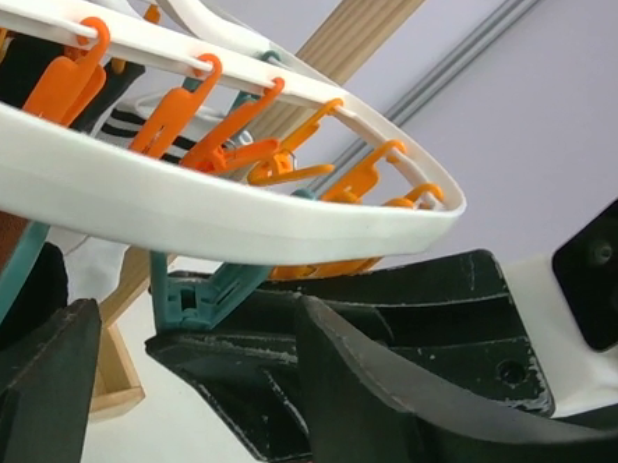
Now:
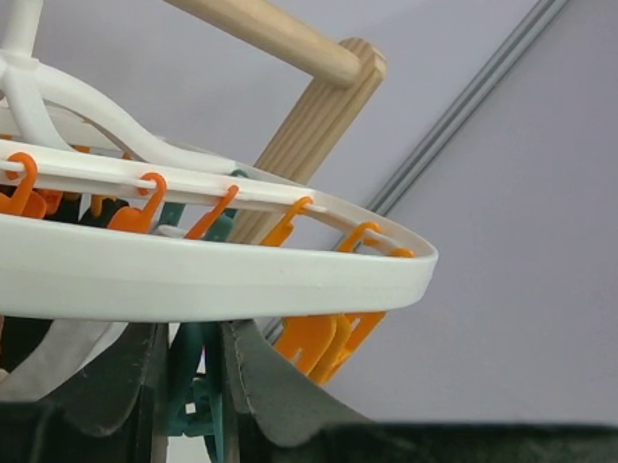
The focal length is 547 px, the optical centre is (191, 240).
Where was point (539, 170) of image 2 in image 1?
[576, 91]
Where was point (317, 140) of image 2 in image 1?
[373, 28]
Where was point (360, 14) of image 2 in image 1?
out of view
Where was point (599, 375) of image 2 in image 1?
hidden
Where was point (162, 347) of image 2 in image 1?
on the gripper
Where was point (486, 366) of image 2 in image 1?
hidden
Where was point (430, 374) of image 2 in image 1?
hidden
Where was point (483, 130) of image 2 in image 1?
[526, 41]
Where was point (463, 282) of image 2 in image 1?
[475, 198]
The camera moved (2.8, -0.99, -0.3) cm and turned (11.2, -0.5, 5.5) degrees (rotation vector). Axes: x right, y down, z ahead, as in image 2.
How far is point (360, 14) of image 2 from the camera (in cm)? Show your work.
Same point in image 1: out of view, so can't triangulate
Depth ≈ 69.7 cm
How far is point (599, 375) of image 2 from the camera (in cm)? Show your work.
Same point in image 1: hidden, so can't triangulate
Depth ≈ 75.5 cm
